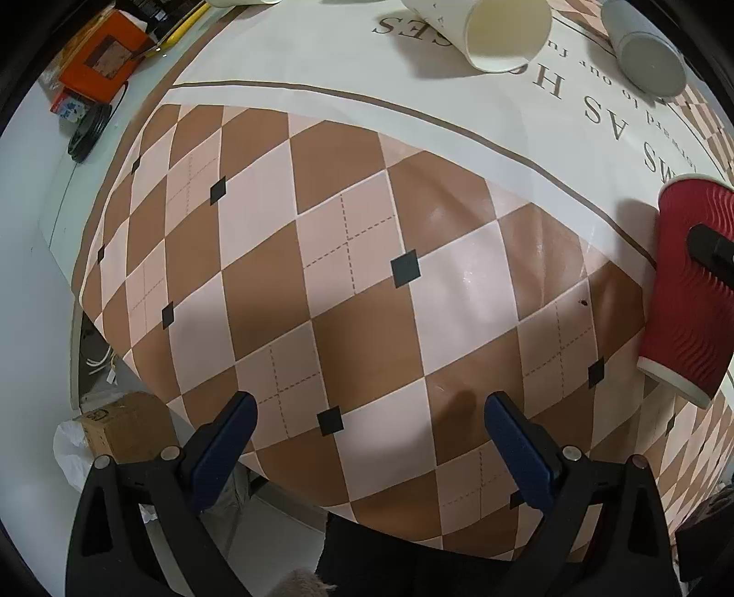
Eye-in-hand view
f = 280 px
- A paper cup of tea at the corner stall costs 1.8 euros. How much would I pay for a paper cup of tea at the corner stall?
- You would pay 1.8 euros for it.
- How far is the tablecloth at [358, 256] from where the picture was taken? Tell me briefly.
- Somewhere near 129mm.
- Is the spot at pixel [195, 293] at less than 90mm from the camera? Answer yes or no.
- no
- Please report the distance between the lens and the spot at pixel [200, 311]. Answer in a sentence.
- It's about 138mm away.
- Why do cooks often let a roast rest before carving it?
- Resting helps the meat hold on to its juices when it is cut.
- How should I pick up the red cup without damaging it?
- Grip its sides gently, without squeezing
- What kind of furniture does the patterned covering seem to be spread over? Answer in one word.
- Table
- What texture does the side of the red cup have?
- Wavy ridges
